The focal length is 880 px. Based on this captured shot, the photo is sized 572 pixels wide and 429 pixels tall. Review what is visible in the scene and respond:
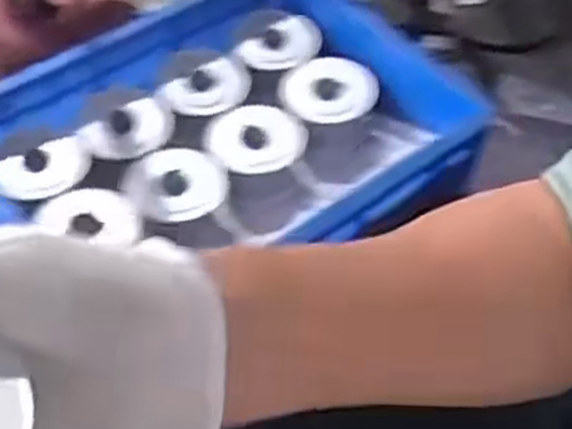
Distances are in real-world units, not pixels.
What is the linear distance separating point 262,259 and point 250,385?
1.76 inches

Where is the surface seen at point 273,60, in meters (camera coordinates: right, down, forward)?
(-0.013, -0.154, 0.875)

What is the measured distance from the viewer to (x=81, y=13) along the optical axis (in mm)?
1036

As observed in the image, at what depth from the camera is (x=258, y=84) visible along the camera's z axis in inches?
34.59

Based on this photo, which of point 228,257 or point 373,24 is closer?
point 228,257

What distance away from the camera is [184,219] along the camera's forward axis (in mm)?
753

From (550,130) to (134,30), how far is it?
56.6 cm

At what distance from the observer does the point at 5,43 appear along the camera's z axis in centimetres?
102.8

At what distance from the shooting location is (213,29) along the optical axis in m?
0.883

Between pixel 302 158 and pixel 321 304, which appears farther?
pixel 302 158

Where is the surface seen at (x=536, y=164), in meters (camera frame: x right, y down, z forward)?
(0.326, -0.065, 1.163)

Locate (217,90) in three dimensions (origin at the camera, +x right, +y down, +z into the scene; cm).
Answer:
(-6.6, -12.0, 84.4)

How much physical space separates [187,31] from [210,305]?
636 mm

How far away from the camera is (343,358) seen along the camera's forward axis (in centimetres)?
32.2

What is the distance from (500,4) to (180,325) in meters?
1.159

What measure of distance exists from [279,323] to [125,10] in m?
0.849

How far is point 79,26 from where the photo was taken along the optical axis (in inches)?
41.07

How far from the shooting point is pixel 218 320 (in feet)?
0.885

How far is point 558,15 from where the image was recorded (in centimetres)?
137.8

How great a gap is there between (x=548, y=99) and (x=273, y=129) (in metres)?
0.486
